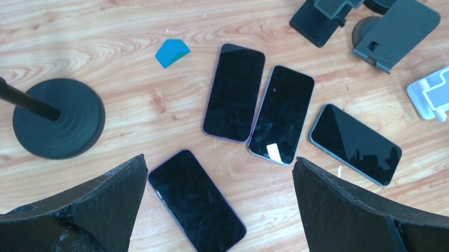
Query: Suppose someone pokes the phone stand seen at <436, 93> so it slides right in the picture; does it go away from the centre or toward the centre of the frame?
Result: Away from the centre
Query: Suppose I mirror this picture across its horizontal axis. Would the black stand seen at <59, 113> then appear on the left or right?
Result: Left
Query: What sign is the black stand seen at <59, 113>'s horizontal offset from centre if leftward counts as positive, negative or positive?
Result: Positive
